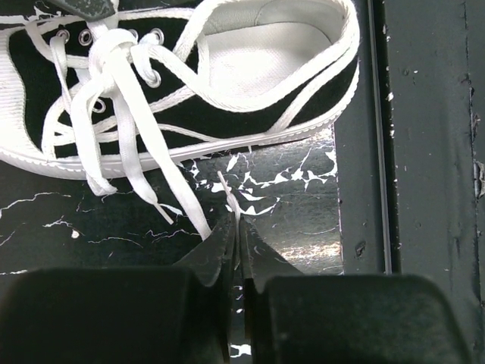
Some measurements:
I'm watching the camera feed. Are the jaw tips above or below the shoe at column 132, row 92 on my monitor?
below
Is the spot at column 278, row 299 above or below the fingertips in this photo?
below
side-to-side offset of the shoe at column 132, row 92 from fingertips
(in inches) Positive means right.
-2.0
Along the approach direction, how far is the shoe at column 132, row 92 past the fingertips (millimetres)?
40
